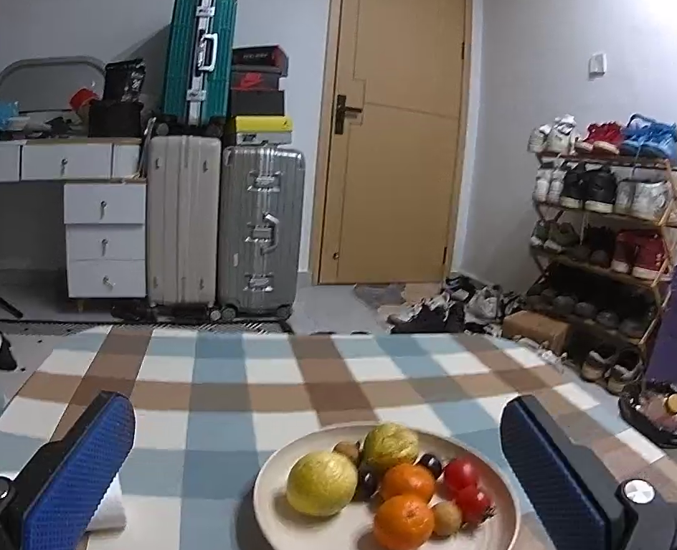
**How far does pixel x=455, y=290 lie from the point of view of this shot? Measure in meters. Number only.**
2.41

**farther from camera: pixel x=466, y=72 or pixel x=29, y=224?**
pixel x=466, y=72

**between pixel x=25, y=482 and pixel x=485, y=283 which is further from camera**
pixel x=485, y=283

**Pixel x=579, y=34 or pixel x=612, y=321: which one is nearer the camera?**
pixel x=612, y=321

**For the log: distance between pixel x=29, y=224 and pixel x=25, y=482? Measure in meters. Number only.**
2.31

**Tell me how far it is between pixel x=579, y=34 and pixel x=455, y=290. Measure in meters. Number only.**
1.55

